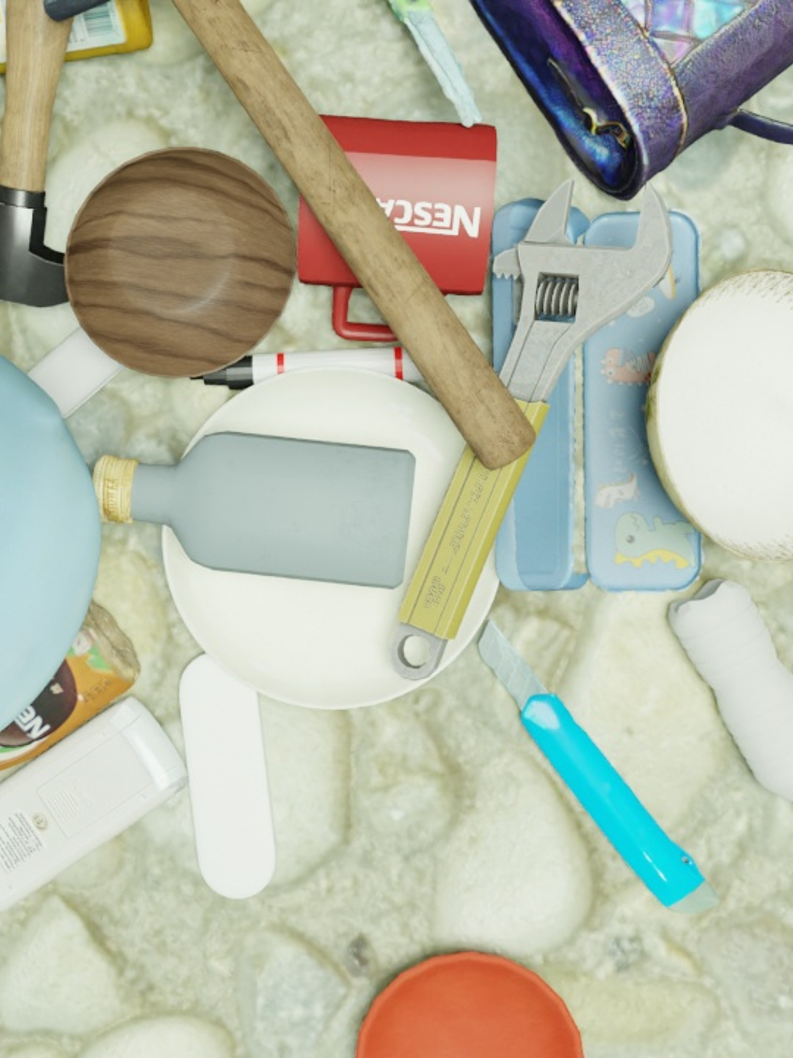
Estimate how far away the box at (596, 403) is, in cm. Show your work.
Edges: (601, 213), (604, 590)
Physical span ≈ 20.3 cm
Span in pixels = √((604 - 601)² + (590 - 213)²) = 377 px
Focal length ≈ 1350 px
Depth = focal length × physical span / span in pixels = 1350 × 20.3 / 377 = 72.7 cm
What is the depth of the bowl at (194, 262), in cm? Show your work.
Edges: (64, 262), (296, 262)
Physical span ≈ 12.0 cm
Span in pixels = 296 - 64 = 232 px
Depth = focal length × physical span / span in pixels = 1350 × 12.0 / 232 = 69.8 cm
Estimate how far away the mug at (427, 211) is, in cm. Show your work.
Edges: (390, 119), (390, 342)
Physical span ≈ 11.7 cm
Span in pixels = 342 - 119 = 223 px
Depth = focal length × physical span / span in pixels = 1350 × 11.7 / 223 = 70.8 cm
